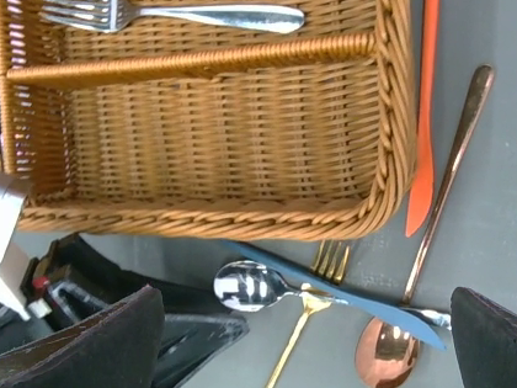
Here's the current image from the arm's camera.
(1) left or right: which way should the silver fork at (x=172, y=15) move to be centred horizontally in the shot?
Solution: Right.
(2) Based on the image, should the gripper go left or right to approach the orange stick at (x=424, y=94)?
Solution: Right.
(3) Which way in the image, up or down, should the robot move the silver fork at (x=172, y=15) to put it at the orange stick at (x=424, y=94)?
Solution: Down.
